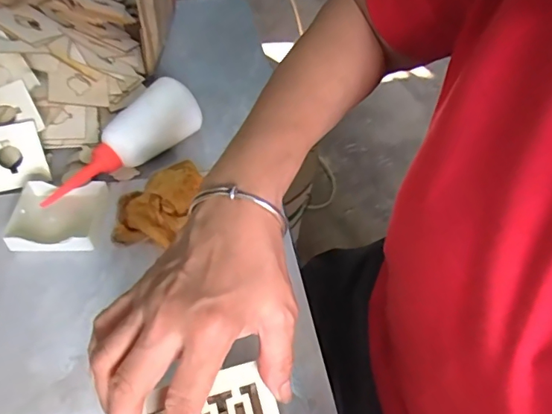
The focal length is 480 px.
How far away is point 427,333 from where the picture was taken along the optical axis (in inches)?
9.77

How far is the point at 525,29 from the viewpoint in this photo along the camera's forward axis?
21.5 centimetres

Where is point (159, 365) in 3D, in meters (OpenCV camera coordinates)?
(-0.059, 0.081, 0.245)

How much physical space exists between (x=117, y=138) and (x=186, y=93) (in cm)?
8.6

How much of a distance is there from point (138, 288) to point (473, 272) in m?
0.18

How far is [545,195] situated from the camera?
0.649ft

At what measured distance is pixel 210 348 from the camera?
23.5cm

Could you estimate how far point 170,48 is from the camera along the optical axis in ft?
2.15

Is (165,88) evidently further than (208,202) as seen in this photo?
Yes

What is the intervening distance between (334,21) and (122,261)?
0.876 ft

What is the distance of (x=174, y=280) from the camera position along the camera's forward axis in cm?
25.1

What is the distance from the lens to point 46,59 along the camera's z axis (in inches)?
20.98

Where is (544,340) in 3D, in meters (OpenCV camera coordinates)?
(0.111, 0.055, 0.192)

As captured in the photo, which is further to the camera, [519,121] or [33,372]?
[33,372]

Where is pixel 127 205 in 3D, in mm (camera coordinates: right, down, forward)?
(-138, -1, 450)

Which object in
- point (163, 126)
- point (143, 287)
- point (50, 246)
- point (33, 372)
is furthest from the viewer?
point (163, 126)

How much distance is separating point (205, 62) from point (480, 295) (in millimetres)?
527

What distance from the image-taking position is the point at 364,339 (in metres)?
0.40

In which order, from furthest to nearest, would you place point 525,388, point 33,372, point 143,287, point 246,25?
point 246,25
point 33,372
point 143,287
point 525,388

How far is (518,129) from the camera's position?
0.21 metres

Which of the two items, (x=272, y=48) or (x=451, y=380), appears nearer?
(x=451, y=380)

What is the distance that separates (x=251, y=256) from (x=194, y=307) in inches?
1.55

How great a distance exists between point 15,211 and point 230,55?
0.34 m
